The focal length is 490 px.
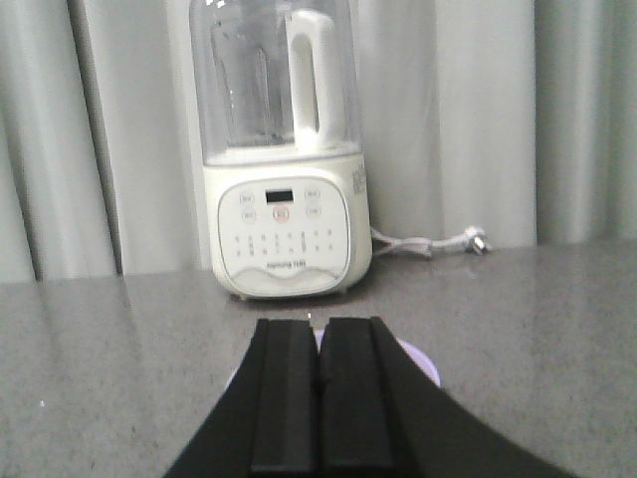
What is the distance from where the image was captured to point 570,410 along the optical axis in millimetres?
355

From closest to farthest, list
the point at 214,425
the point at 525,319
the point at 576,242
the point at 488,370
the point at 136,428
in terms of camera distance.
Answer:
the point at 214,425 → the point at 136,428 → the point at 488,370 → the point at 525,319 → the point at 576,242

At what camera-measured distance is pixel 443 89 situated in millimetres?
717

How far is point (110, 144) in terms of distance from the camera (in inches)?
28.33

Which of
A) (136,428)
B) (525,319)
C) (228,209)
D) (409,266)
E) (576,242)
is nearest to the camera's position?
(136,428)

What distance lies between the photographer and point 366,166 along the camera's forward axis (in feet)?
2.372

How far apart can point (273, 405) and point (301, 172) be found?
464 millimetres

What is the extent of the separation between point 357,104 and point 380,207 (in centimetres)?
16.0

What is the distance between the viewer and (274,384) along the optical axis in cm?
8.7

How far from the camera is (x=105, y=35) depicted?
0.688 metres

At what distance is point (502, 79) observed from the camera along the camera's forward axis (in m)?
0.695

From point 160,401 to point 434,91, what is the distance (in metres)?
0.543

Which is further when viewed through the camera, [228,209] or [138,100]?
[138,100]

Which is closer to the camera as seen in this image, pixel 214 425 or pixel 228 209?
pixel 214 425

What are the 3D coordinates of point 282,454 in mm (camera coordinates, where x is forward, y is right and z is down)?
(70, -5, 33)

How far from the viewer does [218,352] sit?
48.9cm

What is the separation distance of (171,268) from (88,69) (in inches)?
12.47

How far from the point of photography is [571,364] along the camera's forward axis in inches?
16.27

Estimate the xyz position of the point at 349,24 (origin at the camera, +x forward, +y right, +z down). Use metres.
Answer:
(0.600, 0.036, -0.238)

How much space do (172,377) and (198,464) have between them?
41.5 centimetres

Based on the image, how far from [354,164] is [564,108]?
34.9 cm

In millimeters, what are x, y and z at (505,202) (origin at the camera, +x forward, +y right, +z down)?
(724, 269, -28)

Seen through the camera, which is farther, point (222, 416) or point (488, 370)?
point (488, 370)
